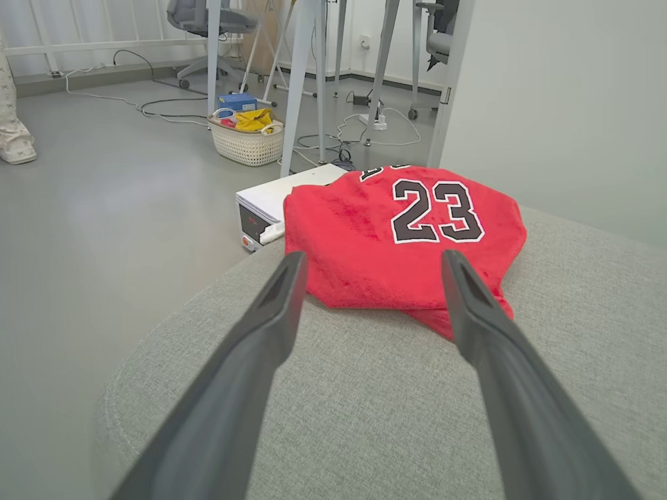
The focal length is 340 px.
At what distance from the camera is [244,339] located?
0.248ft

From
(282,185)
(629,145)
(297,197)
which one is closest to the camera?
(297,197)

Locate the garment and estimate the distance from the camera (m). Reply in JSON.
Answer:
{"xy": [394, 235], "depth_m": 0.315}

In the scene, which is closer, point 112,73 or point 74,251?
point 74,251

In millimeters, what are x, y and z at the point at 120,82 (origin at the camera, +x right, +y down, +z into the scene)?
(-1496, -1183, 2411)

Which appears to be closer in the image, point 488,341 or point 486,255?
point 488,341

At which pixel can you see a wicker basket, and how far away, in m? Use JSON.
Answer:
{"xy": [247, 136], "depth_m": 1.302}

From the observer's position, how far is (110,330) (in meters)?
0.736

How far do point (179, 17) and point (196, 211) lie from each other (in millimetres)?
1742

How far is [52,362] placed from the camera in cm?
67.2

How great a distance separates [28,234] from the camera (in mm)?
1000

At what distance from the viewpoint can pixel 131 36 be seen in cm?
238.3

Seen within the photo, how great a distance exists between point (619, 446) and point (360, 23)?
316.6 cm

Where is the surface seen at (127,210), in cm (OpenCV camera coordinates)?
(-65.2, -12.6, 111.2)

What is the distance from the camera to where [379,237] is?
314 millimetres

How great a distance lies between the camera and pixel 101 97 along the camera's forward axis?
2189mm

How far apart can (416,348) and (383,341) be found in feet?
0.086

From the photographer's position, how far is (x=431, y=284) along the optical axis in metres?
0.265

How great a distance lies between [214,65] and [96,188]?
749mm
